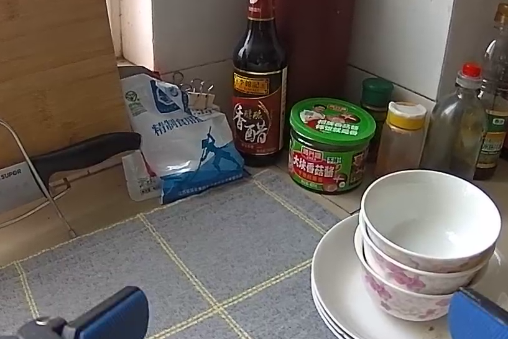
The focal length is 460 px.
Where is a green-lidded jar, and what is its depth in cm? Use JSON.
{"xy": [333, 132], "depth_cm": 52.5}
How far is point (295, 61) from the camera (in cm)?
57.5
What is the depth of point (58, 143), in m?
0.442
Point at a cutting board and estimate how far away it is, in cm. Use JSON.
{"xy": [9, 37], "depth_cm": 38.6}
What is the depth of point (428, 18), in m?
0.526
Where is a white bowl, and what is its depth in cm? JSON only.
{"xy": [429, 219], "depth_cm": 38.3}
